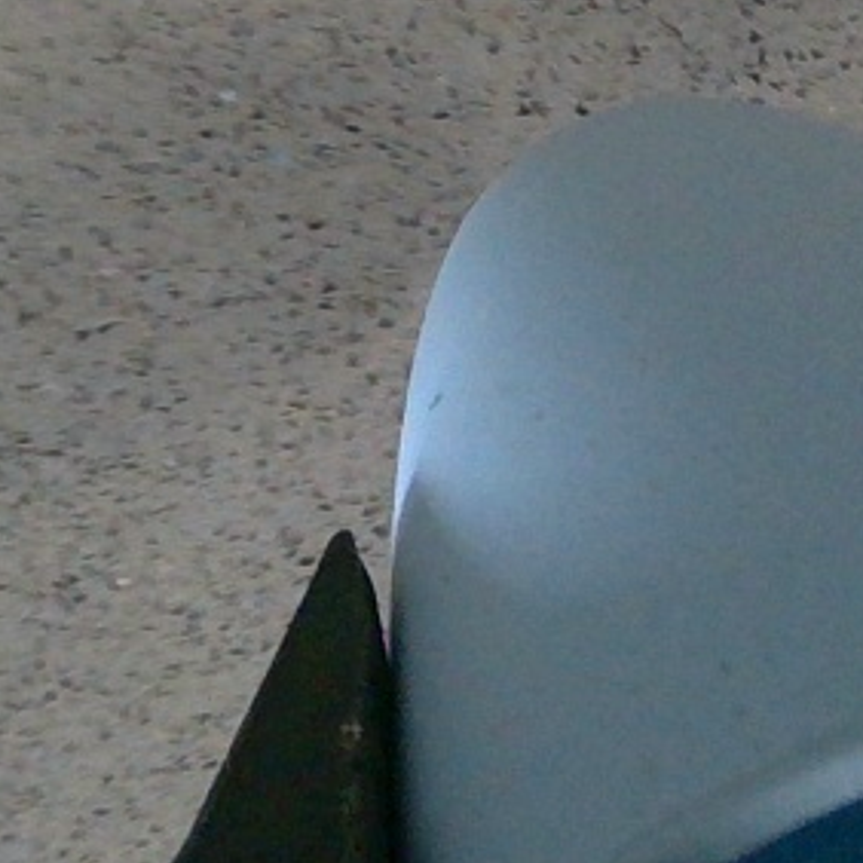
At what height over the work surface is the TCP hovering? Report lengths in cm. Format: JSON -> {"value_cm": 11.7}
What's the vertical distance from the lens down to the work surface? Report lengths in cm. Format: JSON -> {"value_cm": 21.6}
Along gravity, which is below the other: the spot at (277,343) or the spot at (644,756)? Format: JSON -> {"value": "spot at (277,343)"}
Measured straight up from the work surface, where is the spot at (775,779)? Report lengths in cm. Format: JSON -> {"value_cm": 16.2}
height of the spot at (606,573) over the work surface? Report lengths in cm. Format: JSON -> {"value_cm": 14.5}
